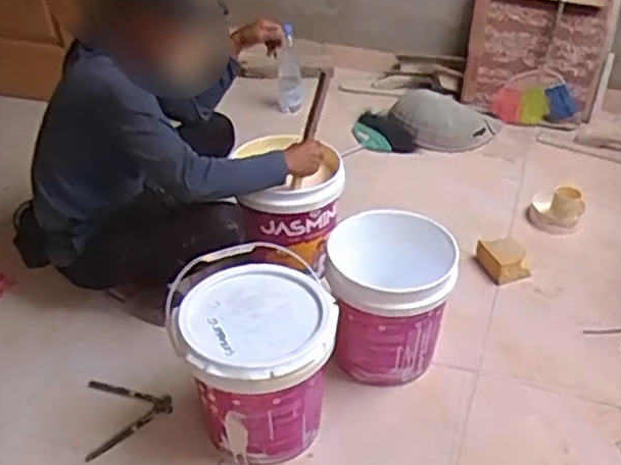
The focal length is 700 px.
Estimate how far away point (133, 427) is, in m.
1.621
